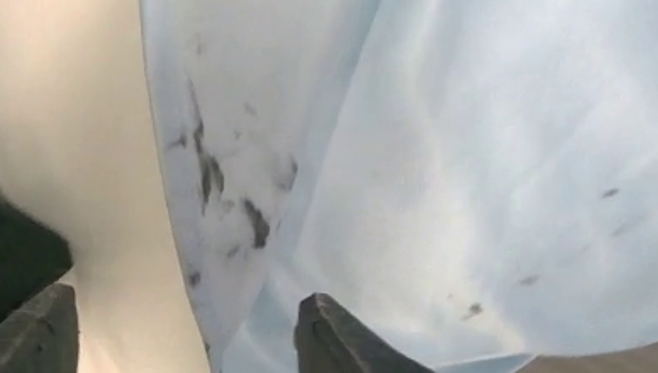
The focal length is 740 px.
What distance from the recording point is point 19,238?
0.216 metres

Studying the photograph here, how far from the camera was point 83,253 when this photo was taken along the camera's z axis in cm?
23.5

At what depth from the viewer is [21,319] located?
0.369ft

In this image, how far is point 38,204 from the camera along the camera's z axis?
229 mm

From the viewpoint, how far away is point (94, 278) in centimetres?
23.8

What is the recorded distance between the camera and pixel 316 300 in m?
0.137

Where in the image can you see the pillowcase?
[541,58]

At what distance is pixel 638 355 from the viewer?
428 millimetres

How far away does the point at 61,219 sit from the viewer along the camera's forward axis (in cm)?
23.1
